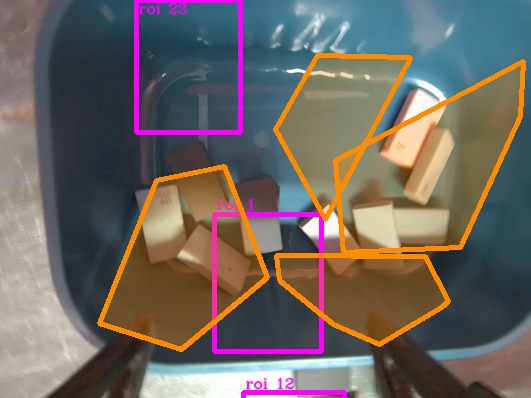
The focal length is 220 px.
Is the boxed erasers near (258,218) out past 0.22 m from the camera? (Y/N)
N.
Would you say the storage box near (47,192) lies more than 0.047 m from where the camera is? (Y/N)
Y.
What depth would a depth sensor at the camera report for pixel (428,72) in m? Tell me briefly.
About 0.150 m.
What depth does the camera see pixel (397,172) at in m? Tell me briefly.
Somewhere near 0.168 m.
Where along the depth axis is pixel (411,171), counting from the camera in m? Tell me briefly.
It's roughly 0.169 m from the lens.
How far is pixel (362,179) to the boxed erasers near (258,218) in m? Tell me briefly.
It's about 0.082 m.
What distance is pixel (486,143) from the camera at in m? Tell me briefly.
Approximately 0.151 m.
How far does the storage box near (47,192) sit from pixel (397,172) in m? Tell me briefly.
~0.200 m
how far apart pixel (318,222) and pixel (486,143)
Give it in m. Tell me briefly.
Looks like 0.119 m.
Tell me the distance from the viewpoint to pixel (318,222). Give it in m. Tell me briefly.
I'd estimate 0.156 m.
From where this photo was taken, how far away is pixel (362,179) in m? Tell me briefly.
Around 0.165 m.
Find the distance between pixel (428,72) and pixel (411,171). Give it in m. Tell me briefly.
0.062 m or so.
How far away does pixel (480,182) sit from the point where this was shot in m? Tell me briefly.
Depth: 0.155 m.
